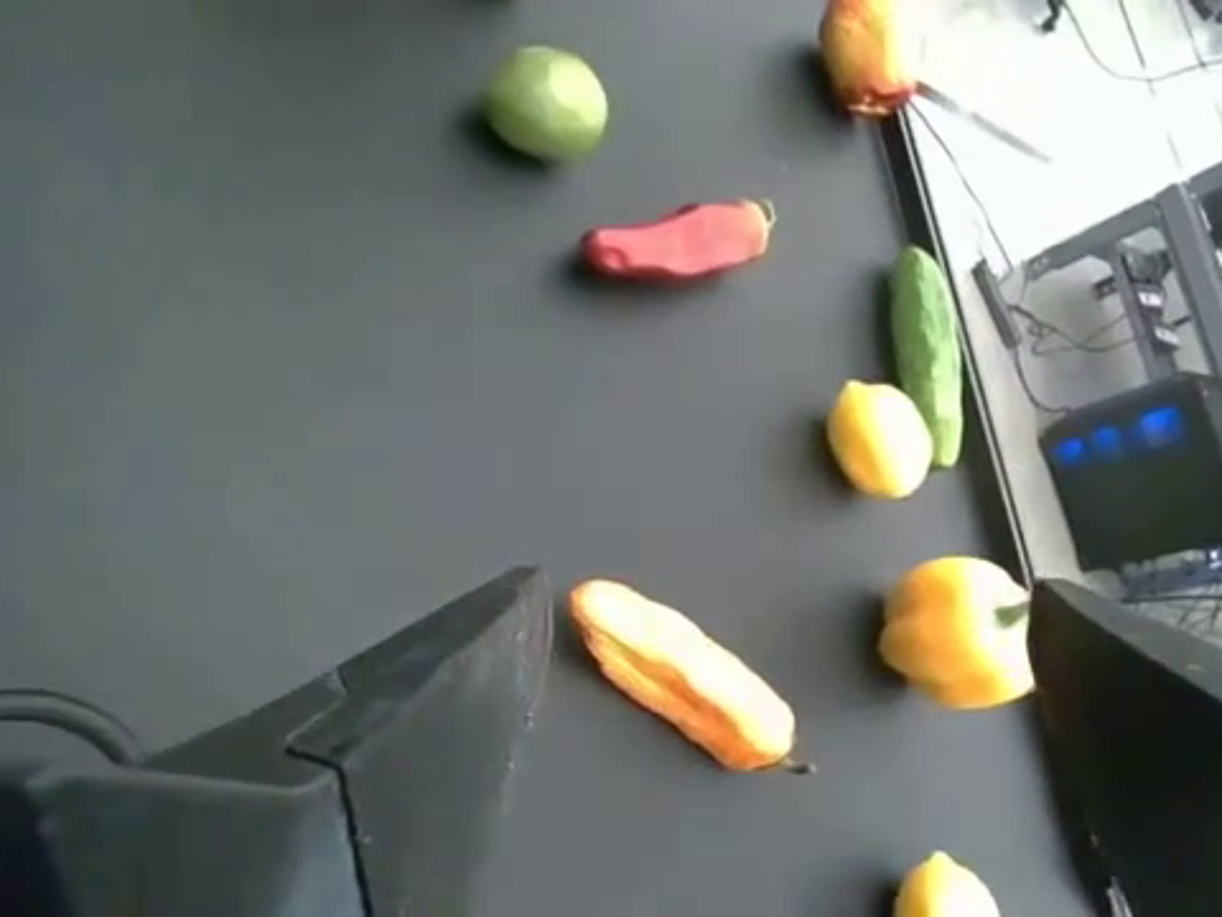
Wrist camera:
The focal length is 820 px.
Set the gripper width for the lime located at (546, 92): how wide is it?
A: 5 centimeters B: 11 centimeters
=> A
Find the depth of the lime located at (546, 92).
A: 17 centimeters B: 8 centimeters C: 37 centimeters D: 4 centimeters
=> C
